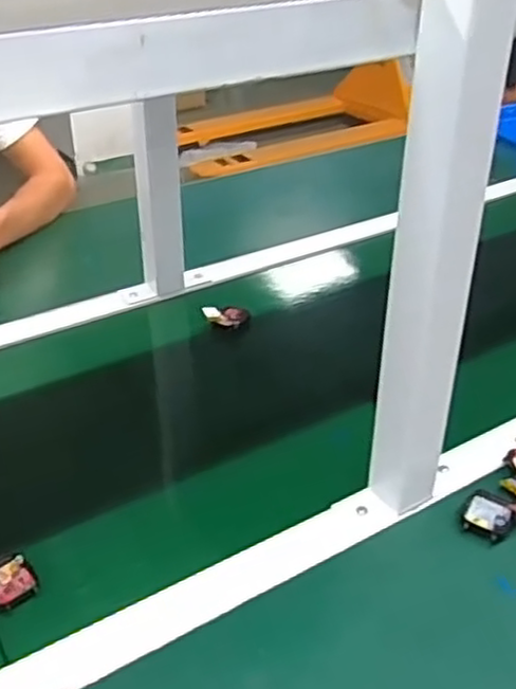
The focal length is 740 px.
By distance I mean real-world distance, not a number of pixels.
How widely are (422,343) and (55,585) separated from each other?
32.8 centimetres

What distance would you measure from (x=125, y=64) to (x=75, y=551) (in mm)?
393

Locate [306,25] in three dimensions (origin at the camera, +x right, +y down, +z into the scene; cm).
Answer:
(2.6, -17.5, 40.1)

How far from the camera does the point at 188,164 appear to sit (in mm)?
2891

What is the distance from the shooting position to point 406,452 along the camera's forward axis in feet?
1.929

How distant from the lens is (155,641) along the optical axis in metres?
0.514

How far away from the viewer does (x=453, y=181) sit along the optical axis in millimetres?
458

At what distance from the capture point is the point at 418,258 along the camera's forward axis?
0.498 metres

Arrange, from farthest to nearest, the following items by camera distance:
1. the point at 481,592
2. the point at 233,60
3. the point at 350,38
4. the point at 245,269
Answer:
the point at 245,269 → the point at 481,592 → the point at 350,38 → the point at 233,60

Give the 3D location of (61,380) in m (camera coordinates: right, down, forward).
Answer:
(-0.222, 0.040, 0.826)

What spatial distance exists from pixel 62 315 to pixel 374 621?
523mm

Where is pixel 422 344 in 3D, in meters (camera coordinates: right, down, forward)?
(0.115, -0.001, 0.526)

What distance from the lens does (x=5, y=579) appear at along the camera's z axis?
0.547m

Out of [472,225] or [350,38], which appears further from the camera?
[472,225]

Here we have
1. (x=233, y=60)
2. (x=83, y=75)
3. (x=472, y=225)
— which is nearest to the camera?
(x=83, y=75)

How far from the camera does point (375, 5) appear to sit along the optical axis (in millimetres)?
422

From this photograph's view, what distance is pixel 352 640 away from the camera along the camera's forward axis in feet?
1.677

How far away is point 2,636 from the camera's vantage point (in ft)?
1.700

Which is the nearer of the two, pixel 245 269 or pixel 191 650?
pixel 191 650

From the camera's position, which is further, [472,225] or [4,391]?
[4,391]

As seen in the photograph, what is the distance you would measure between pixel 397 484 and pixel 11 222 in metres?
0.662

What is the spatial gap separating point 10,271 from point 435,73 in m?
0.770

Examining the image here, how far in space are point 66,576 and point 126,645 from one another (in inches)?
3.39
